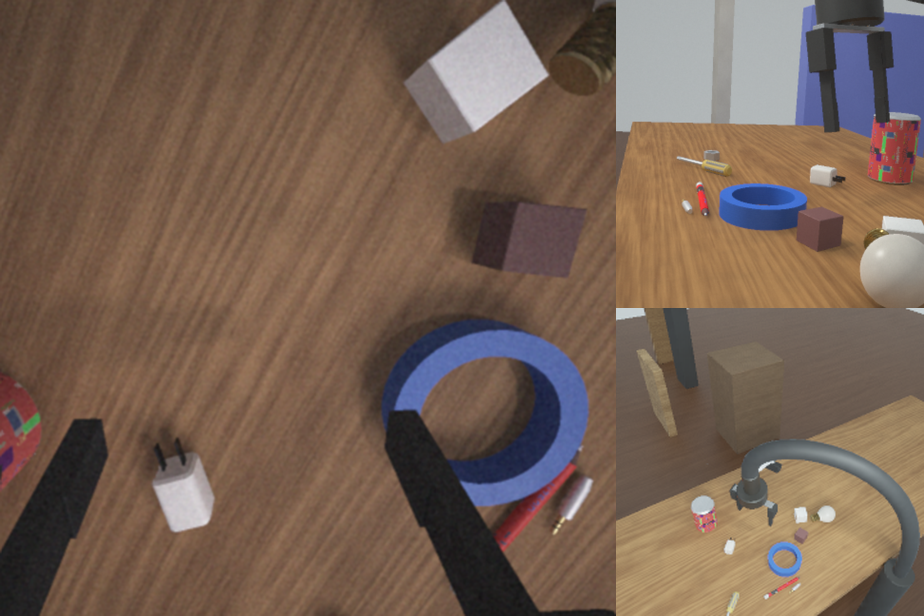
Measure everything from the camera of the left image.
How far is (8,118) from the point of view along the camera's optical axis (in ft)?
0.719

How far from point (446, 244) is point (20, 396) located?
0.845 ft

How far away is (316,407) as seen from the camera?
0.885 feet

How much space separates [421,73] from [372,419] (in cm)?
18.6

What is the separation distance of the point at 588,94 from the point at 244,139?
0.159m

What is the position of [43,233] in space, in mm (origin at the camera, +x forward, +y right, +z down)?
(233, -148, -42)

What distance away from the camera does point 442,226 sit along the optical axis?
0.831 ft

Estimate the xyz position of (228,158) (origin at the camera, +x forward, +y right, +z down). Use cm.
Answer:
(23.5, -4.4, -8.0)

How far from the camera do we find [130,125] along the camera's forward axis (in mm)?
226

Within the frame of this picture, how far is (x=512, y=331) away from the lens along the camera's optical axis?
244 mm

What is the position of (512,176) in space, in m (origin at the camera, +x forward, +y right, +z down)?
(0.251, 0.106, -0.069)

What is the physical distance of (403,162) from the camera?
0.244m

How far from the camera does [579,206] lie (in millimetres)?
258

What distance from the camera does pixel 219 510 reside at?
27.9cm

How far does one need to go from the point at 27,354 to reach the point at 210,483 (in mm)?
138

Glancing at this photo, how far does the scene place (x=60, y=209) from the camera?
231mm
